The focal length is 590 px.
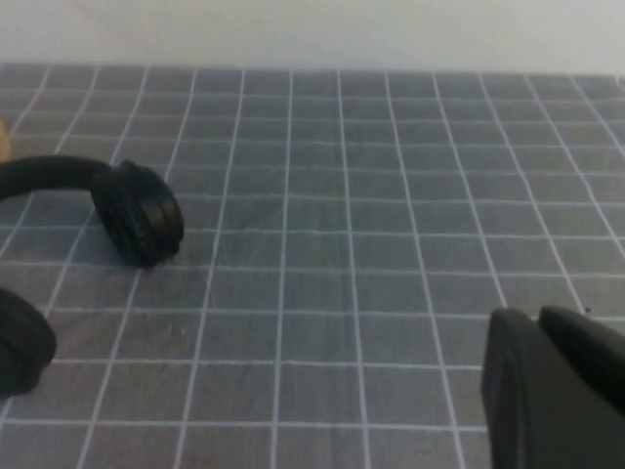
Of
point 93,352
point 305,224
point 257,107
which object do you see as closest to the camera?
point 93,352

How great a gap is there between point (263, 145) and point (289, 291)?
0.179m

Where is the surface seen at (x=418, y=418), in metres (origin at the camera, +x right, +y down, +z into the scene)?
(0.062, 0.096, 0.321)

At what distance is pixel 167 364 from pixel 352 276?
135 mm

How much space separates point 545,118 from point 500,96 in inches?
2.13

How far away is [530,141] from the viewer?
53.6cm

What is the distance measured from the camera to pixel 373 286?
1.295 feet

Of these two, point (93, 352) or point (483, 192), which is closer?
point (93, 352)

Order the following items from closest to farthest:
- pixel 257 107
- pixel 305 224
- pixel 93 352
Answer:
pixel 93 352, pixel 305 224, pixel 257 107

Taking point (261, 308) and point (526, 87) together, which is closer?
point (261, 308)

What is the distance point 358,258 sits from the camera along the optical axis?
0.415m

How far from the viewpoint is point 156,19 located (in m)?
0.599

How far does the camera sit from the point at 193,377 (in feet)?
1.103

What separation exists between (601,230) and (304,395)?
0.879 ft

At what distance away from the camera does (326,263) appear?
41.0 centimetres

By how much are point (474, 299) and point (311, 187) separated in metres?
0.160

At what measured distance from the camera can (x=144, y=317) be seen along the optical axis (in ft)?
1.209

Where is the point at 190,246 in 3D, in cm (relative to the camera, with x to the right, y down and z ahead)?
(-8.1, 0.4, 41.9)

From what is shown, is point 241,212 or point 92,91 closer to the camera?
point 241,212

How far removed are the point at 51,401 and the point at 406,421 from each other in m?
0.192

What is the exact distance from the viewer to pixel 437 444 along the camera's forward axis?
0.311 meters

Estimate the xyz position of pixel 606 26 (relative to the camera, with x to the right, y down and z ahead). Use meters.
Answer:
(0.310, -0.220, 0.610)

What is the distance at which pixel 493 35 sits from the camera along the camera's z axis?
0.616m
